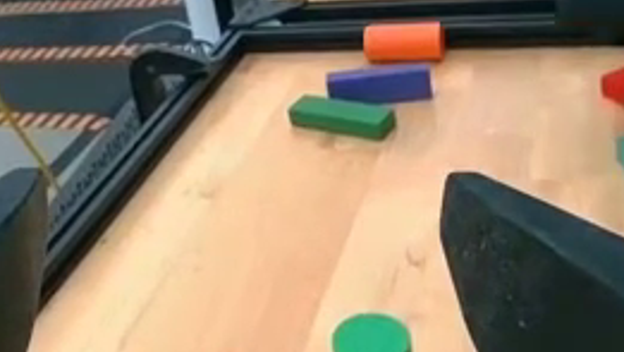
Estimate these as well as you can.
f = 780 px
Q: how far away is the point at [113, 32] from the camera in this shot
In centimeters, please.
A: The point at [113, 32] sits about 307.3 cm away.
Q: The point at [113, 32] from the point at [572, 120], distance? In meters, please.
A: 2.772 m
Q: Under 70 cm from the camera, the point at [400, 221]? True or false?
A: true
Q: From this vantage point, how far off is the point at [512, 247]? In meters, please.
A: Maybe 0.094 m.
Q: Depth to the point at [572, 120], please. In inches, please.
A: It's about 21.2 in away.
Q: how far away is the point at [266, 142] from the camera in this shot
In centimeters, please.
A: Depth: 57.2 cm.
